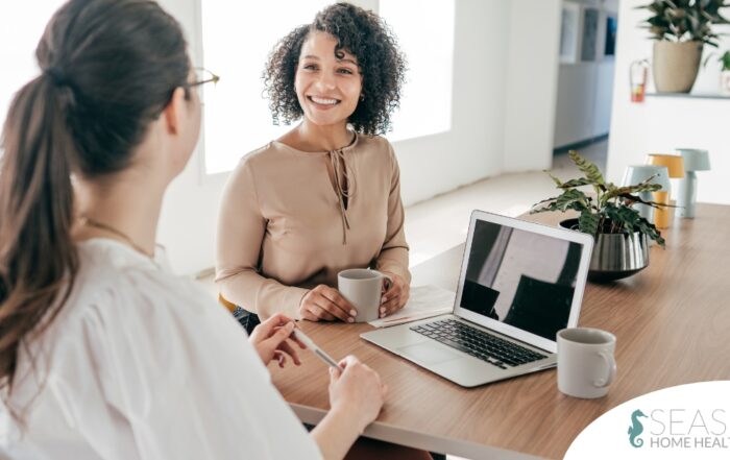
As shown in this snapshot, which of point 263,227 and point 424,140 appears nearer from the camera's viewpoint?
point 263,227

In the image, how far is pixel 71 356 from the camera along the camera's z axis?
793mm

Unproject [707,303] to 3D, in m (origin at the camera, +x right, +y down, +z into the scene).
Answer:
(0.75, 0.16, 1.69)

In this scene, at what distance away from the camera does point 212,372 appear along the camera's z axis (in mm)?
818

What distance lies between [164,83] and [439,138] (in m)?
6.21

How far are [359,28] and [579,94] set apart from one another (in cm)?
838

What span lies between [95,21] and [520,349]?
2.97 feet

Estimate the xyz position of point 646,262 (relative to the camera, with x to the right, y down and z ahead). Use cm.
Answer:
(67, 8, 185)

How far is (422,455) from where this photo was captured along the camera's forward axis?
1.45 meters

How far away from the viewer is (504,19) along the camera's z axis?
8117 millimetres

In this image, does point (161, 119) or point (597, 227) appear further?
point (597, 227)

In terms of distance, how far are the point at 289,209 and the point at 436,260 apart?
44 cm

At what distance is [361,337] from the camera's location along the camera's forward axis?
57.5 inches

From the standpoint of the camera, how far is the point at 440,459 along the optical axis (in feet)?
6.12

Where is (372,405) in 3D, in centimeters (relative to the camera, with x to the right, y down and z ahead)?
(1, 26, 114)

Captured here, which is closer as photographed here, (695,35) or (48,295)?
(48,295)

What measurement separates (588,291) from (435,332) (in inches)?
19.4

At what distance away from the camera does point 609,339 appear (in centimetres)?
120

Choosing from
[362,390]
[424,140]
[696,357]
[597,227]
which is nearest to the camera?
[362,390]

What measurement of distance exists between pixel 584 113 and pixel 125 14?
991 cm

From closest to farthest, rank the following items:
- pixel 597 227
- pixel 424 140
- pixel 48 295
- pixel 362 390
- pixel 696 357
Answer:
pixel 48 295 → pixel 362 390 → pixel 696 357 → pixel 597 227 → pixel 424 140

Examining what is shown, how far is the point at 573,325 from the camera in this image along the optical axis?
1.34 m

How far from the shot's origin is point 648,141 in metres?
5.59
